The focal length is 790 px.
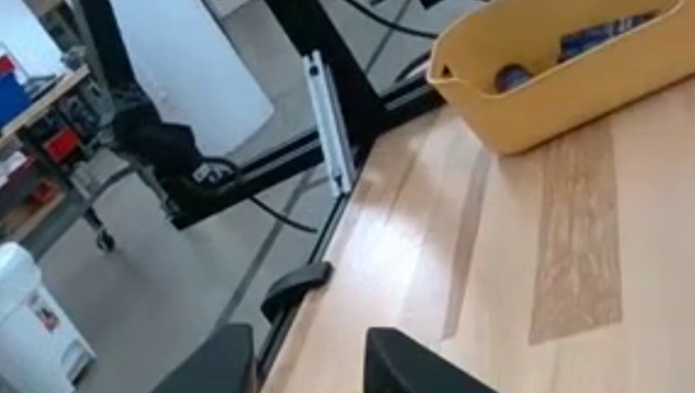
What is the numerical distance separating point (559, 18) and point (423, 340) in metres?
0.33

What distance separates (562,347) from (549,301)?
0.136 feet

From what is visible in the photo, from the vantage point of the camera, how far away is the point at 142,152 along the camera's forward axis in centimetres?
90.5

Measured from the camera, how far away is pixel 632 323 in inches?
15.11

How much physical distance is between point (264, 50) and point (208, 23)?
1.899ft

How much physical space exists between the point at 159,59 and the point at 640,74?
4.91 metres

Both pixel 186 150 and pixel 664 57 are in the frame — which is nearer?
pixel 664 57

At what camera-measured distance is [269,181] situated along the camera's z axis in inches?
35.68

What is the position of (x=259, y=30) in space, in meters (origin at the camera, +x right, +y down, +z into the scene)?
(-0.642, -1.182, 5.683)

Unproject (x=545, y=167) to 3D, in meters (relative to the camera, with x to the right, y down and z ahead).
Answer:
(0.132, -0.020, 0.565)

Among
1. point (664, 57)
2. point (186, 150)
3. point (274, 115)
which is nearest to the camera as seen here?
point (664, 57)

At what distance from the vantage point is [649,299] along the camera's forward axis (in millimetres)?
391

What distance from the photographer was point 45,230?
14.753 feet

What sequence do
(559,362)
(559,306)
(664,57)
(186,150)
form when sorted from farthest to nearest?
1. (186,150)
2. (664,57)
3. (559,306)
4. (559,362)

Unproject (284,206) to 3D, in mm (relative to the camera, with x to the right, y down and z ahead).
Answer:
(-72, 11, 876)

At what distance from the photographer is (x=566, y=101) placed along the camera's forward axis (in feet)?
1.87

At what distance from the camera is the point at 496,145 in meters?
0.60

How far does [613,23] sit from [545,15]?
52 mm

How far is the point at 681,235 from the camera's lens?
0.42 meters

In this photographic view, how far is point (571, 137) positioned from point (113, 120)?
1.683 ft

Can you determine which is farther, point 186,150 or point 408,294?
point 186,150

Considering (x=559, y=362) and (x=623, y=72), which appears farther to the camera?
(x=623, y=72)

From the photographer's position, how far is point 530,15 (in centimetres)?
67.8
